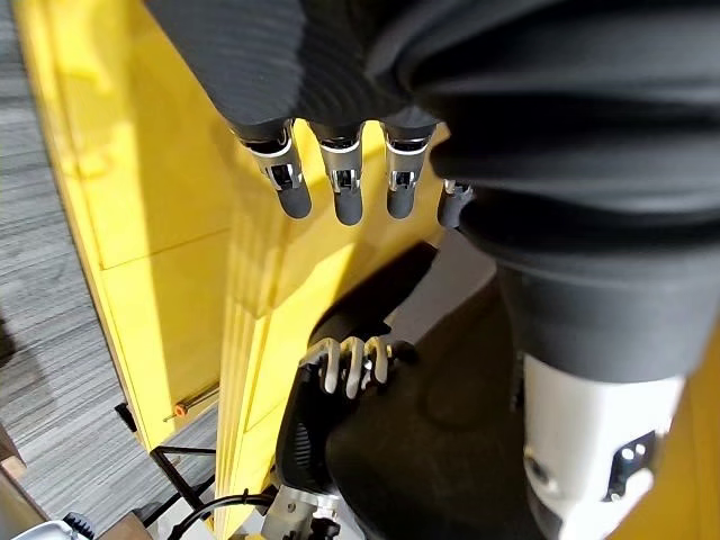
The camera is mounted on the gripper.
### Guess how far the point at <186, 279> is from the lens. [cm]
72 centimetres

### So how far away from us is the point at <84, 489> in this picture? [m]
1.15 metres

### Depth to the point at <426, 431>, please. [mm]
190 millimetres

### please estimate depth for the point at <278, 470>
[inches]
9 inches

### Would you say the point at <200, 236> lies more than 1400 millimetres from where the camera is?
No

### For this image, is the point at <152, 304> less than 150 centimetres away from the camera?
Yes

